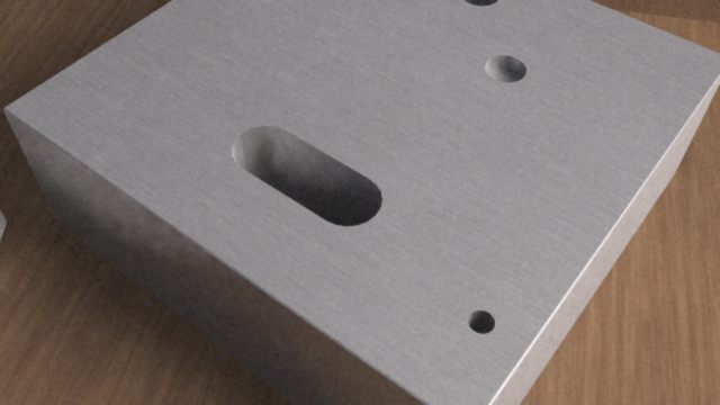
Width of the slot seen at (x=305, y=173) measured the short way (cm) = 2
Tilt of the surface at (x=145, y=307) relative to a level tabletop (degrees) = 0
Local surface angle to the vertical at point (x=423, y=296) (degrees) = 90
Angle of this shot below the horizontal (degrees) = 51
